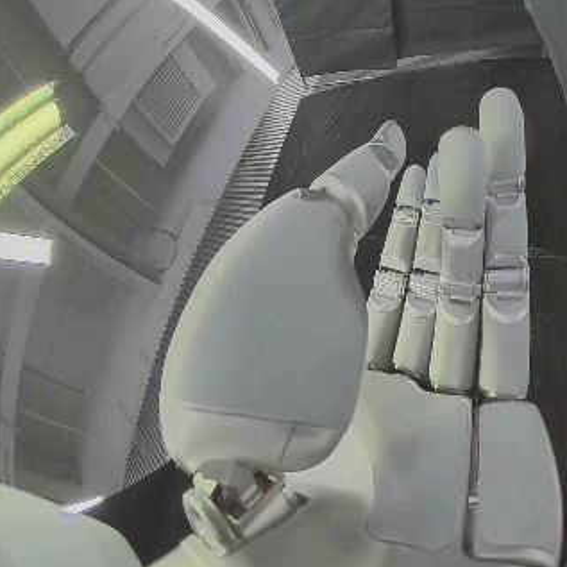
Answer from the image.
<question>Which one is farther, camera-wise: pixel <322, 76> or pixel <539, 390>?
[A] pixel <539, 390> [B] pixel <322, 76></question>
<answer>[B]</answer>
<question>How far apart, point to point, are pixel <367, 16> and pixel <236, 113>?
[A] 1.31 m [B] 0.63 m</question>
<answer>[A]</answer>
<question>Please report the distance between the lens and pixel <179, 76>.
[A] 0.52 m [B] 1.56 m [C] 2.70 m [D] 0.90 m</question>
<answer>[B]</answer>
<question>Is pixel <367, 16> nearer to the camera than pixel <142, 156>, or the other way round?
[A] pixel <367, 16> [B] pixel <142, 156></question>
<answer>[A]</answer>
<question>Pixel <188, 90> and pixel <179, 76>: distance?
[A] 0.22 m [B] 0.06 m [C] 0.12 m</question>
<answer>[C]</answer>
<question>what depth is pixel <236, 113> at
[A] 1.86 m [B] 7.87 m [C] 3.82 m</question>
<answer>[A]</answer>
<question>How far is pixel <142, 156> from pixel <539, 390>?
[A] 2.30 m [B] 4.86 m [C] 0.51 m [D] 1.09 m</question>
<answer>[A]</answer>
